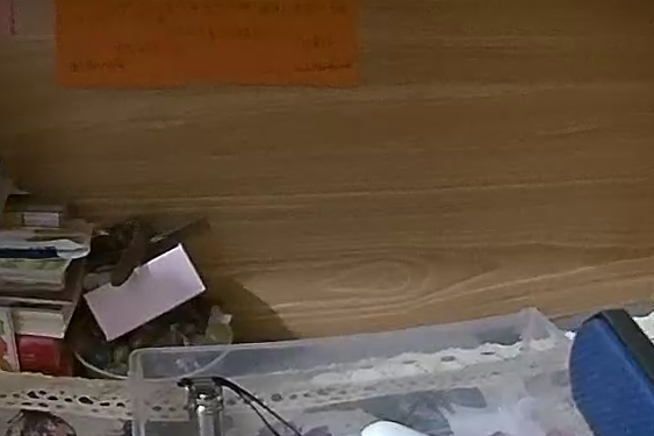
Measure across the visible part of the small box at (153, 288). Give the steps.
Real span ≈ 7.3 cm
Endpoints: (95, 320), (195, 267)
Span in the image = √((195 − 95)² + (320 − 267)²) = 113 px
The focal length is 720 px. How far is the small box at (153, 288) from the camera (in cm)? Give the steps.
Depth = focal length × real span / span in the image = 720 × 7.3 / 113 = 46.5 cm
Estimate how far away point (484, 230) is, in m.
0.554
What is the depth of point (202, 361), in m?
0.397
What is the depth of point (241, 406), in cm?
44.4
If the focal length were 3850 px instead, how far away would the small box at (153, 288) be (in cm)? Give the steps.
Depth = focal length × real span / span in the image = 3850 × 7.3 / 113 = 248.7 cm
